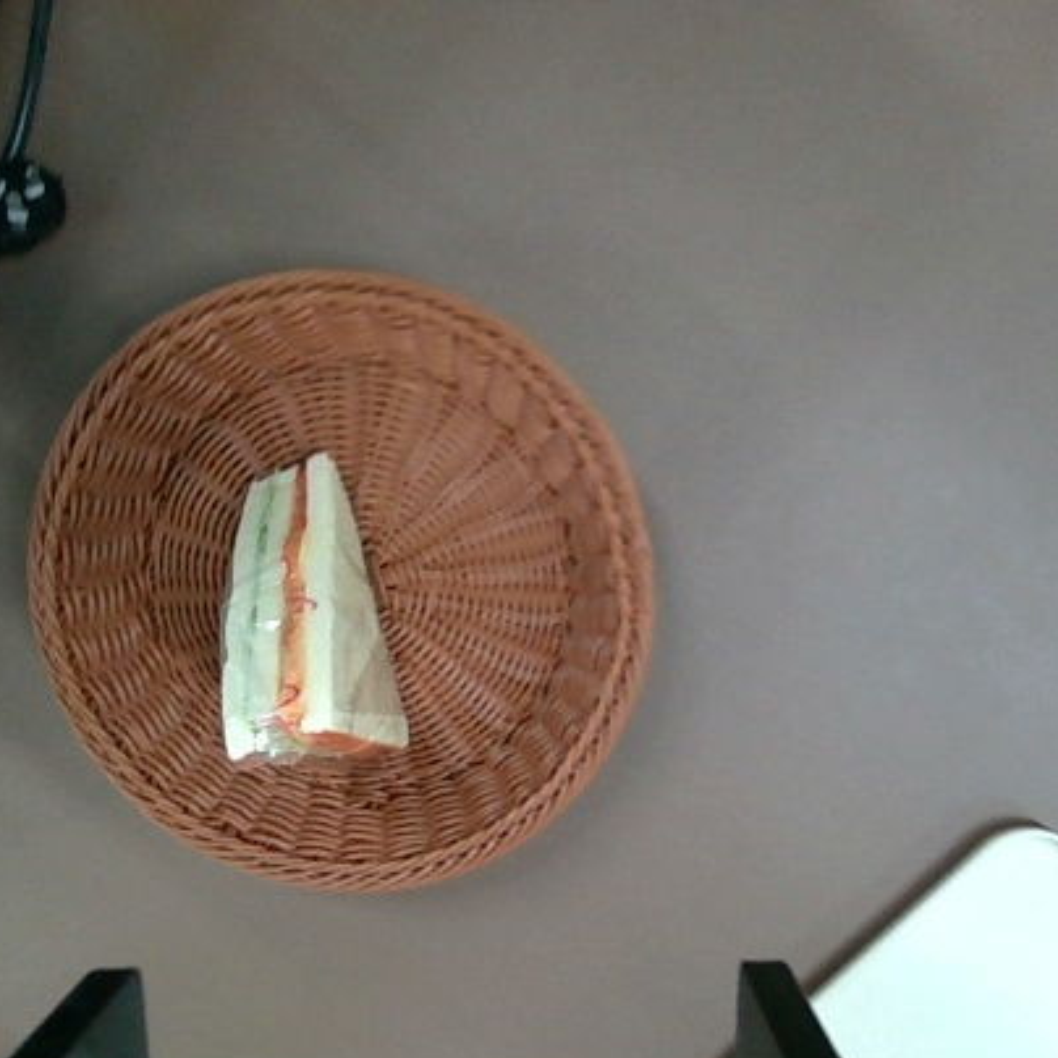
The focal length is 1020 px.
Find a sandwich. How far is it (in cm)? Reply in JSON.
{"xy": [312, 629], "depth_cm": 44.7}
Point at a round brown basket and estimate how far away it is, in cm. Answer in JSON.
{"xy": [517, 443], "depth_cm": 50.9}
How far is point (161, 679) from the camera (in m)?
0.529
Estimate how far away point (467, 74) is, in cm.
48.5
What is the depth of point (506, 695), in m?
0.535
